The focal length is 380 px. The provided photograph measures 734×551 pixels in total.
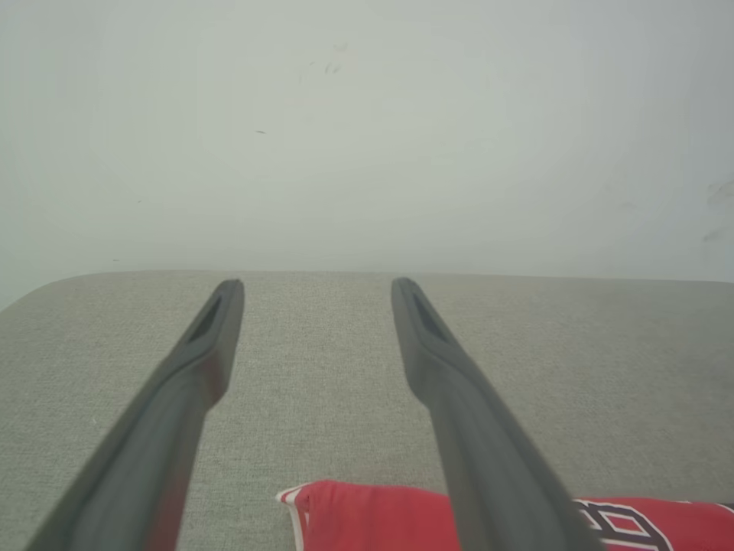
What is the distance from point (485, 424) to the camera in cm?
6.6

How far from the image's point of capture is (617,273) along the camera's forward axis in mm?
768

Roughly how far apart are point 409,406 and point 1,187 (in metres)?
0.747

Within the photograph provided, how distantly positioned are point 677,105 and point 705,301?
1.110 feet

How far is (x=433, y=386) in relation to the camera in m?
0.078

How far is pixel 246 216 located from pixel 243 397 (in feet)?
1.329

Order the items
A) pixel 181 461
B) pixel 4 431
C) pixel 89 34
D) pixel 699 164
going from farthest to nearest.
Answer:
1. pixel 699 164
2. pixel 89 34
3. pixel 4 431
4. pixel 181 461

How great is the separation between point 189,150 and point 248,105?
0.120 meters

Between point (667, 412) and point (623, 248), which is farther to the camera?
point (623, 248)

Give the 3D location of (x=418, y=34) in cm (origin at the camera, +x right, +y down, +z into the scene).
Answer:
(7.3, -34.5, 52.6)

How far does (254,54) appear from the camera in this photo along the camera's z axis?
51.4 centimetres

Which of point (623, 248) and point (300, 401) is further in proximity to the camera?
point (623, 248)

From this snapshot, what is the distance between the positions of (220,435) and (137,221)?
1.658 ft

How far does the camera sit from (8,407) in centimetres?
26.3

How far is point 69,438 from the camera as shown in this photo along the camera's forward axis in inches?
9.66

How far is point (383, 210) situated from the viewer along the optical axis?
0.650 metres

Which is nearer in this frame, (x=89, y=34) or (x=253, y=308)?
(x=253, y=308)

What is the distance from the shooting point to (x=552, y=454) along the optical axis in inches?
10.95

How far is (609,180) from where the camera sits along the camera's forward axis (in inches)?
26.53

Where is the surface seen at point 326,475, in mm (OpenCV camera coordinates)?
(-27, 131, 247)

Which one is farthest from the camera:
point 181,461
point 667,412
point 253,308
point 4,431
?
point 253,308

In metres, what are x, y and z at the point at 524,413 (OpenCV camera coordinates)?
(0.123, 0.108, 0.308)

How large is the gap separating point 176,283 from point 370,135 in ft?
1.190
